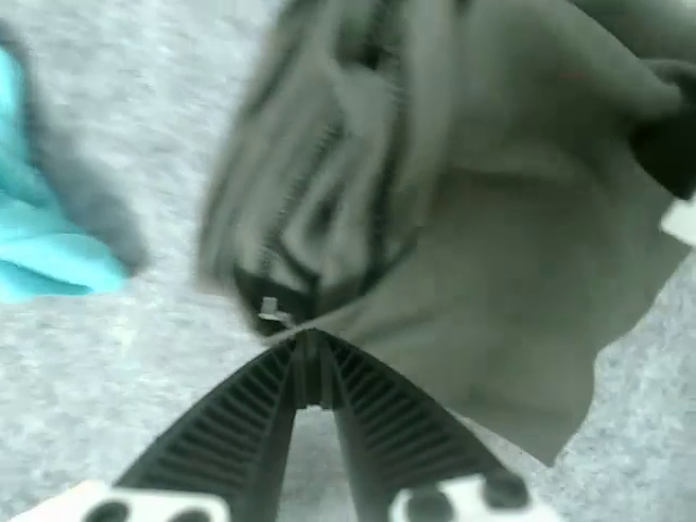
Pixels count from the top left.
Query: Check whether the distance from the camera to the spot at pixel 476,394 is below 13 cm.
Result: no
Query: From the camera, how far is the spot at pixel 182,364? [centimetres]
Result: Close to 21 cm.
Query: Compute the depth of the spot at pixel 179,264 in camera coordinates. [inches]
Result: It's about 8 in away.
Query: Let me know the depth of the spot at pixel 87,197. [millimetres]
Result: Depth: 181 mm.
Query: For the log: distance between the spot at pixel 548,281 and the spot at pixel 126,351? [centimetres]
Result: Estimated: 17 cm.
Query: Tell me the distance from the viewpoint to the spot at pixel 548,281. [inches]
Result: It's 7 in away.
